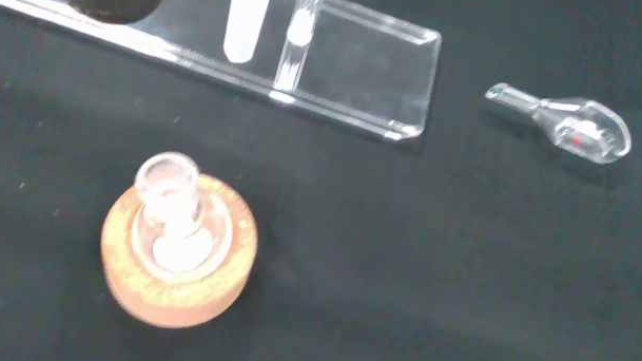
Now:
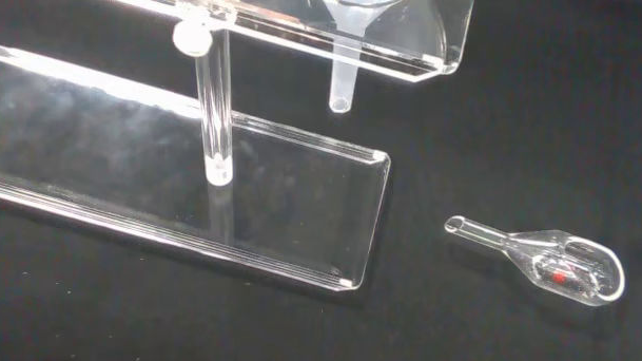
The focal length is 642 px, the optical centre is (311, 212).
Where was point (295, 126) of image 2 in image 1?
[359, 3]
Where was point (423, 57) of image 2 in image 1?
out of view
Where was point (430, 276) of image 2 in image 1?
[474, 133]
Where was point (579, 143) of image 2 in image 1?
[587, 42]
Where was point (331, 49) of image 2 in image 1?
out of view
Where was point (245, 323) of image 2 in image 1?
[325, 157]
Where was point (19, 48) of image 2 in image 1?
out of view
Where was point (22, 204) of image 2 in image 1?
[128, 46]
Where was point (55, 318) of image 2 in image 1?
[166, 139]
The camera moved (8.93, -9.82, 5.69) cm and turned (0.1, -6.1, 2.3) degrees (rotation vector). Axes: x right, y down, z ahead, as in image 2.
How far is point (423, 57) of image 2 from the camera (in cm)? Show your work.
Match in image 1: out of view, so can't triangulate
Depth ≈ 21.5 cm
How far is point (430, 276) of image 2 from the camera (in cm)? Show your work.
Match in image 1: (474, 133)
Lens distortion: small
Corrected for the turn = (474, 133) rotated by (-0.1, 6.1, -2.3) degrees = (546, 123)
Parallax in y = 123 - 276 = -153 px
Pixels from centre = 123 - 212 = -89 px
Depth = (focal length · move down - pixels from centre · move ahead) / parallax = (642 · (-9.82) - (-89) · 5.69) / (-153) = (-6304.44 - (-506.41)) / (-153) = -5798.03 / (-153) = 37.9 cm
